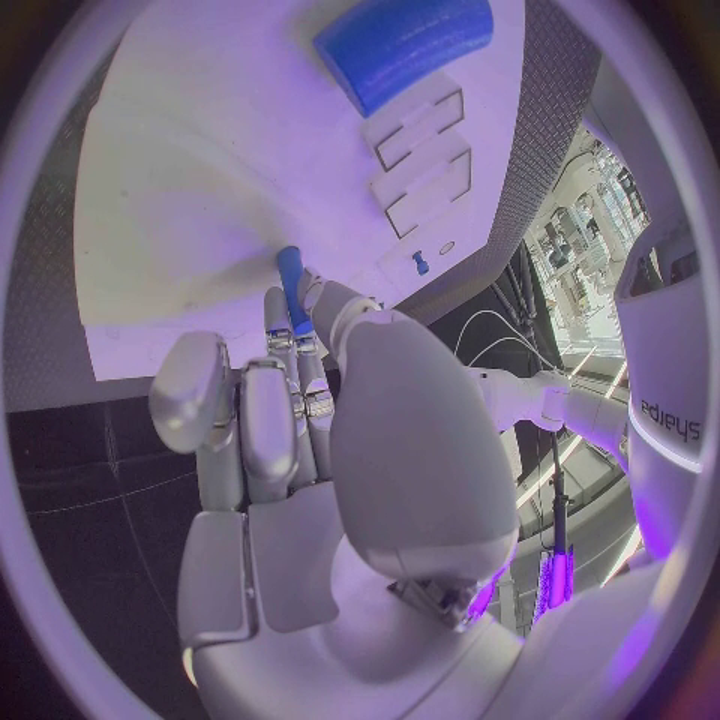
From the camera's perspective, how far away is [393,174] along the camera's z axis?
102mm

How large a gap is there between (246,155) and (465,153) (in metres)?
0.13

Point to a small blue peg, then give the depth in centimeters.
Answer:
(293, 290), 12.5 centimeters

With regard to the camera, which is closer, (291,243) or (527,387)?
(291,243)

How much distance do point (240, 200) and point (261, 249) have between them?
38mm

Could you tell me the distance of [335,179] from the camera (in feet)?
0.34

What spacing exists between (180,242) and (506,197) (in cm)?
32.9

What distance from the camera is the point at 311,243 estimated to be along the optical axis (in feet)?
0.47

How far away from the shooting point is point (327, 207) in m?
0.12

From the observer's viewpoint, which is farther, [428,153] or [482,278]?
[482,278]

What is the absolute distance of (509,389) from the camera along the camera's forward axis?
0.35 metres

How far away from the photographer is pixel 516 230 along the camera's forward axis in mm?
276

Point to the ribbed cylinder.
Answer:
[402, 45]

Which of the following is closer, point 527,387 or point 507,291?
point 527,387

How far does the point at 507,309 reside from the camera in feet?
2.06

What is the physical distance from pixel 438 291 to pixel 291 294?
37.9 centimetres

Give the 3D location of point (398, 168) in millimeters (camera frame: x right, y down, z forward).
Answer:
(27, -91, 99)

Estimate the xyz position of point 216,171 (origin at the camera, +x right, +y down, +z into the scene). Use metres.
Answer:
(-0.064, -0.071, 0.067)

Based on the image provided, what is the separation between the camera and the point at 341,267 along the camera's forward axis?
189 millimetres
